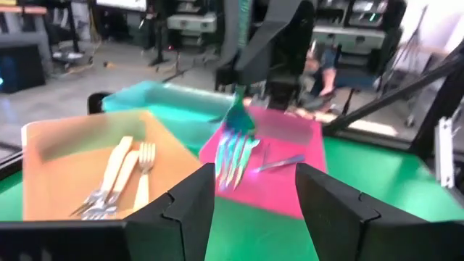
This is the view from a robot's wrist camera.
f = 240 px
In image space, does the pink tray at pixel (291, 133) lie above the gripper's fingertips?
Yes.
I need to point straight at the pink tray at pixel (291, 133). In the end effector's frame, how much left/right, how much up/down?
Right: 0.118 m, down: 0.130 m.
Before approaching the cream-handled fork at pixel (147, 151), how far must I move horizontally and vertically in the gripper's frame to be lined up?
Left: 0.171 m, down: 0.124 m.
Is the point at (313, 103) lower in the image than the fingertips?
No.
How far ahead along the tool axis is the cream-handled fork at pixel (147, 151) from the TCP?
About 0.297 m.
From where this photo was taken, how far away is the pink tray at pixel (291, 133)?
About 0.536 m.
